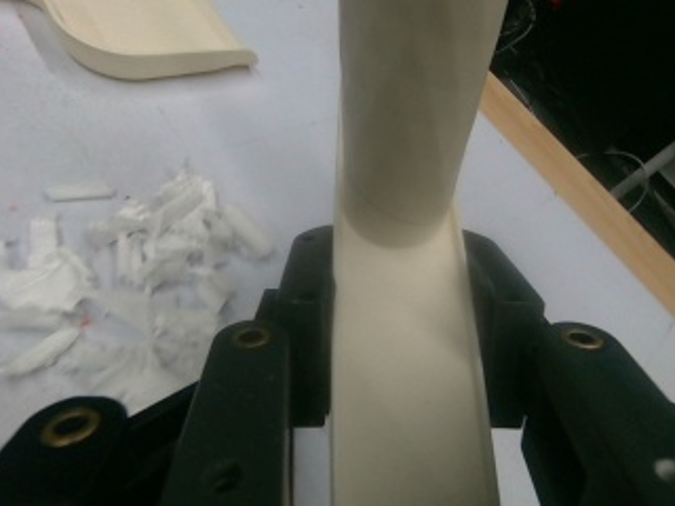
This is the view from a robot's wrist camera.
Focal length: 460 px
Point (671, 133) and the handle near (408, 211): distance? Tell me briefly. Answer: Around 160.2 centimeters, point to point.
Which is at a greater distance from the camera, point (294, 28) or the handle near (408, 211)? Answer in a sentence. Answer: I think point (294, 28).
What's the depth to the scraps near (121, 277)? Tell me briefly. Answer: Roughly 19.0 centimeters.
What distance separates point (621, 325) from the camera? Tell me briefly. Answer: Close to 28.8 centimeters.
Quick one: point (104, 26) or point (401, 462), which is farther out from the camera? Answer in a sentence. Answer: Point (104, 26) lies farther out.
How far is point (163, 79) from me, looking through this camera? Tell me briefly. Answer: Estimated at 26.3 centimeters.
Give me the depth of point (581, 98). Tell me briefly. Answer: Somewhere near 155.0 centimeters.
